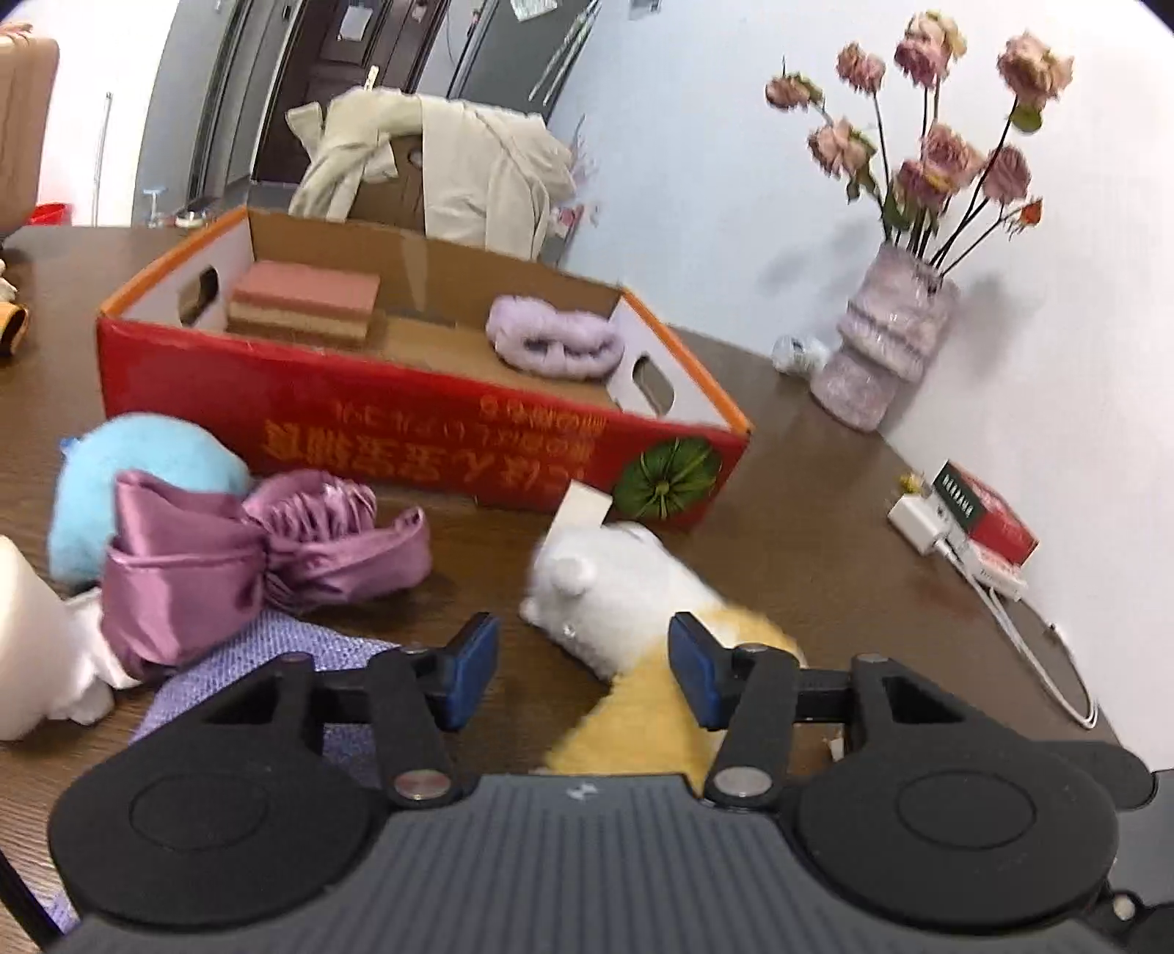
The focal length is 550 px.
Prompt: For the light-blue plush ball, the stationary target, which direction must the lavender cloth at (536, 339) be moved horizontally in the image?
Response: left

Prompt: Measured against the red cardboard box at (425, 409), does the light-blue plush ball sit left or right in the frame?
Response: left

Prompt: Destination is the light-blue plush ball. Moving the lavender cloth at (536, 339) there: closer to the camera or farther from the camera?
Response: closer

Prompt: Can you tell whether the lavender cloth at (536, 339) is farther from the camera or closer to it than the red cardboard box at (425, 409)?
Response: farther

